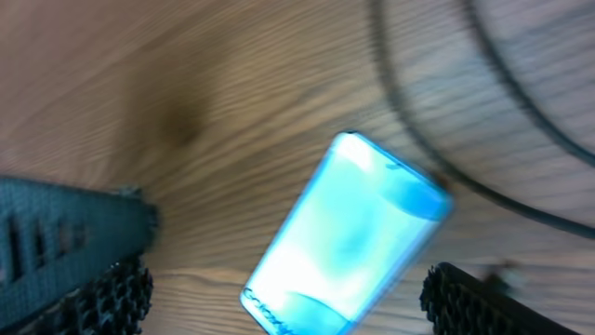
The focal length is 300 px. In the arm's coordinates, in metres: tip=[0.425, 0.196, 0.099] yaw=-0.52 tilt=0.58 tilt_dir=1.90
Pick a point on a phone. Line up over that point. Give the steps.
Phone: pixel (370, 209)
Going straight down, the gripper lands at: (367, 215)
Error right in the picture: about 0.002 m
Error up in the picture: about 0.003 m
Picture right, in the arm's axes = (cos(yaw), sin(yaw)) = (cos(-0.52), sin(-0.52)) = (0.868, -0.497)
Picture up, in the arm's axes = (-sin(yaw), cos(yaw)) = (0.497, 0.868)
Move = error right * picture right + error up * picture up = 0.002 * (0.868, -0.497) + 0.003 * (0.497, 0.868) = (0.003, 0.002) m
New position = tip + move = (0.425, 0.196) + (0.003, 0.002) = (0.428, 0.198) m
Distance to move = sqrt(0.003^2 + 0.002^2) = 0.004 m
Lined up before moving (within 0.02 m)? 0.004 < 0.02, so yes
